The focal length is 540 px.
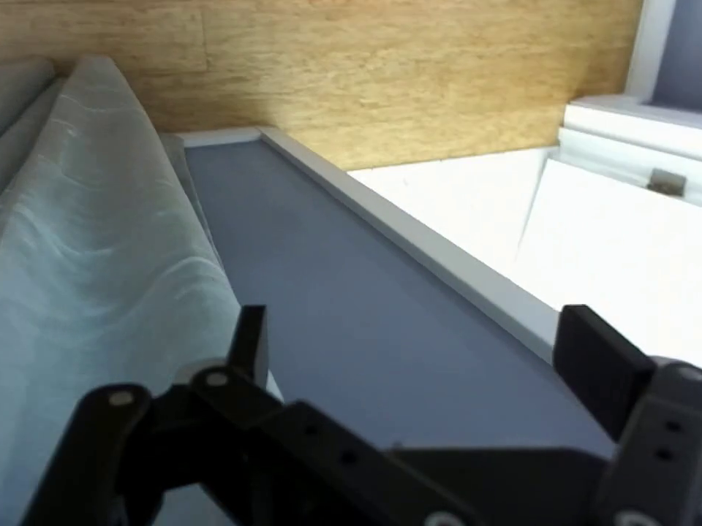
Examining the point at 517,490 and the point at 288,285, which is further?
the point at 288,285

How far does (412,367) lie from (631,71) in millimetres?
1435

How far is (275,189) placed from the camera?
30.98 inches

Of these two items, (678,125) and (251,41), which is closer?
(251,41)

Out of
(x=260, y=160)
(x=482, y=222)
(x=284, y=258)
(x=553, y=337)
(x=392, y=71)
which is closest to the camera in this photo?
(x=553, y=337)

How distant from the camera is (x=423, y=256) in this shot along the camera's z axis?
58.0 centimetres

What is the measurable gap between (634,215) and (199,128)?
3.422ft

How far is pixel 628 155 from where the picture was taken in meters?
1.372

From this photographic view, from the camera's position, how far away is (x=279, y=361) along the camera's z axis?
39.1 cm

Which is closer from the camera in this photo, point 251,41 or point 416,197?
point 251,41

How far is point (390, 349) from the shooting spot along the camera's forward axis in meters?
0.418

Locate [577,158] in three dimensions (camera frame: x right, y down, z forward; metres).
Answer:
(0.602, -0.281, 1.489)

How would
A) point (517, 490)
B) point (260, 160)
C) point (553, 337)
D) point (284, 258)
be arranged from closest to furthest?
point (517, 490) → point (553, 337) → point (284, 258) → point (260, 160)

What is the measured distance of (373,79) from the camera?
1.205 meters

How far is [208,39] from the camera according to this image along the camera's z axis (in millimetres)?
1034

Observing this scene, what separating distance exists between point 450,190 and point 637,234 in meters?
0.453

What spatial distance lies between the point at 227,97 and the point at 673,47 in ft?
3.773

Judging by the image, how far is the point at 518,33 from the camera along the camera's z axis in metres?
1.307

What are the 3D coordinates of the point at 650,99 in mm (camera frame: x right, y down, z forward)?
(791, -435, 1495)

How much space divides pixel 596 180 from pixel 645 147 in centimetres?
13.2

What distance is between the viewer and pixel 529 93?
139.4cm

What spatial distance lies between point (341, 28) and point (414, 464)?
3.817 feet

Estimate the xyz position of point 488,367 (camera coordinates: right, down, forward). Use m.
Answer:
(0.101, 0.078, 0.406)
